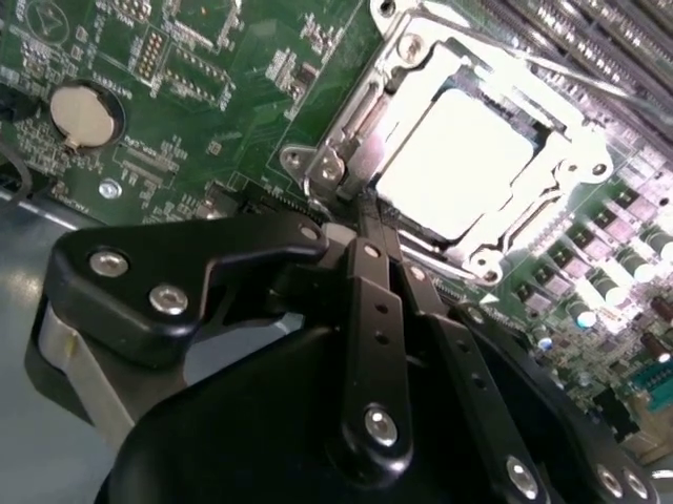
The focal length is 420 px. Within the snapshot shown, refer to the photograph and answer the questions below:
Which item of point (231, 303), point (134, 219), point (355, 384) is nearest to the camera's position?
point (355, 384)

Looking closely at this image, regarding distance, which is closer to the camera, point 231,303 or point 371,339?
point 371,339

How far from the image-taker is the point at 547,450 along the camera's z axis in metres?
0.086

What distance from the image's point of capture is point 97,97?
0.430ft

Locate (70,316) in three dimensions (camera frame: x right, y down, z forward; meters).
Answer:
(-0.044, 0.011, 0.069)

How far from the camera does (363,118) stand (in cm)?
13.4

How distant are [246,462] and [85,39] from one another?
13.6 cm

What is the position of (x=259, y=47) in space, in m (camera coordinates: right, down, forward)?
(-0.023, -0.063, 0.129)

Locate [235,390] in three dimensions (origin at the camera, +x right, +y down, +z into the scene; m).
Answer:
(-0.016, 0.022, 0.066)

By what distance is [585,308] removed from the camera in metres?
0.176

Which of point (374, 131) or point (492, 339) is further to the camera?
point (374, 131)

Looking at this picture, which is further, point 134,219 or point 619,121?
point 134,219

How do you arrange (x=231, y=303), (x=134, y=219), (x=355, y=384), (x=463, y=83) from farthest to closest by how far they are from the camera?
(x=134, y=219), (x=463, y=83), (x=231, y=303), (x=355, y=384)

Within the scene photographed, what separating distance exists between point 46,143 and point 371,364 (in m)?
0.142

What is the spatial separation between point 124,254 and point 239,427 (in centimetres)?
3.8

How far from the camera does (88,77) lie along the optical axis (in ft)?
0.439

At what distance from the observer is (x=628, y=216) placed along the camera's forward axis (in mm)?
154

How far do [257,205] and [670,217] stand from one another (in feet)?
0.515

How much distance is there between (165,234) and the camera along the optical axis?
8.6 centimetres

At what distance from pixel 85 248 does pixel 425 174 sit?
10.5 cm

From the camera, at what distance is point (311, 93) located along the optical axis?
136 mm

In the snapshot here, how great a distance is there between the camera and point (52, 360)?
0.076 m
